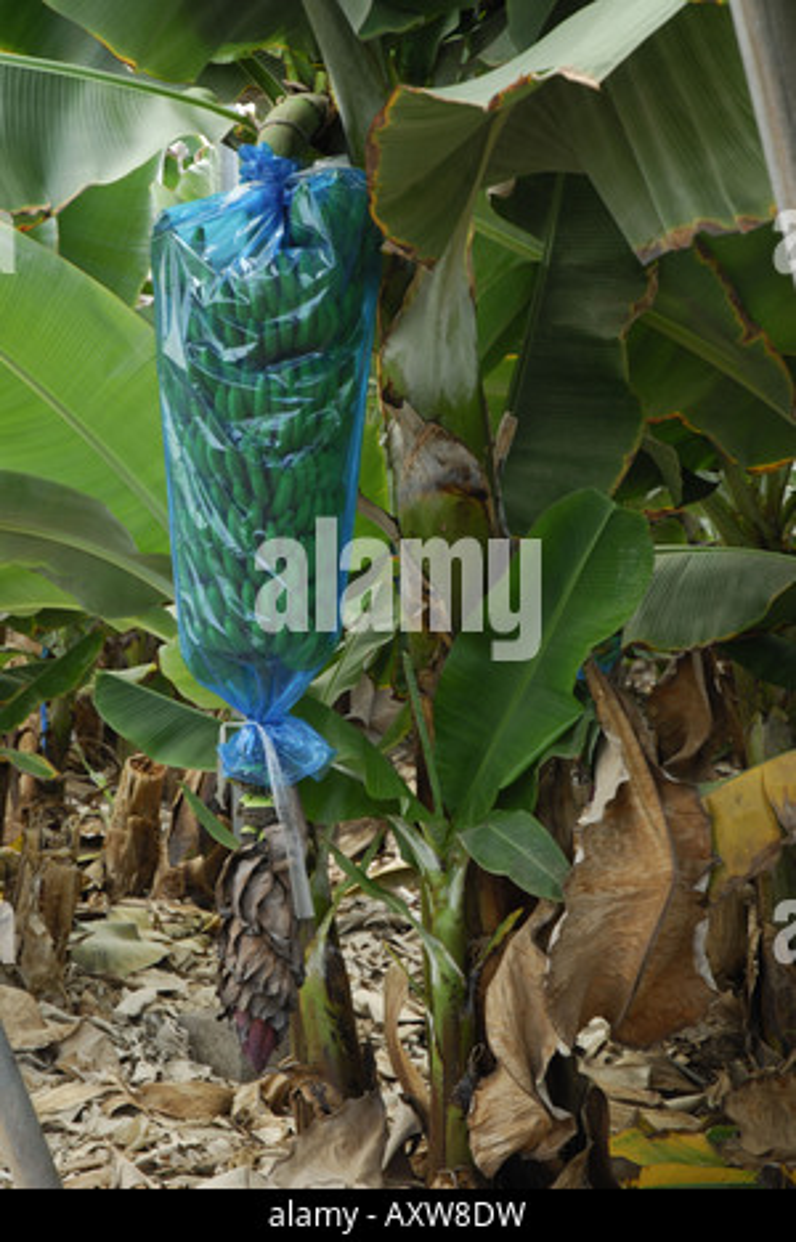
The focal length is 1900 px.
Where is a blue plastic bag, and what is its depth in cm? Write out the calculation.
Location: (266, 433)
Endpoints: (256, 784), (266, 147)
Apparent span = sqrt((266 - 256)**2 + (784 - 147)**2) = 637 px
Actual span ~ 106.5 cm
Depth = focal length * actual span / apparent span = 1900 * 106.5 / 637 = 317.7 cm
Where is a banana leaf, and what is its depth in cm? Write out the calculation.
Location: (547, 680)
Endpoints: (447, 808), (622, 510)
Apparent span = sqrt((622 - 447)**2 + (808 - 510)**2) = 346 px
Actual span ~ 60.2 cm
Depth = focal length * actual span / apparent span = 1900 * 60.2 / 346 = 330.6 cm
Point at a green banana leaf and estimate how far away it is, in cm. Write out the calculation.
Location: (571, 351)
Endpoints: (526, 529), (582, 179)
Apparent span = sqrt((582 - 526)**2 + (529 - 179)**2) = 354 px
Actual span ~ 68.0 cm
Depth = focal length * actual span / apparent span = 1900 * 68.0 / 354 = 365.0 cm
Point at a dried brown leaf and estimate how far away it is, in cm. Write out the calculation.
Location: (635, 903)
Endpoints: (603, 678), (627, 1044)
Apparent span = sqrt((627 - 603)**2 + (1044 - 678)**2) = 367 px
Actual span ~ 62.2 cm
Depth = focal length * actual span / apparent span = 1900 * 62.2 / 367 = 322.0 cm
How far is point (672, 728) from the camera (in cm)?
412.0
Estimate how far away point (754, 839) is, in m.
3.330
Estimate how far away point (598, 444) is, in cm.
360.4
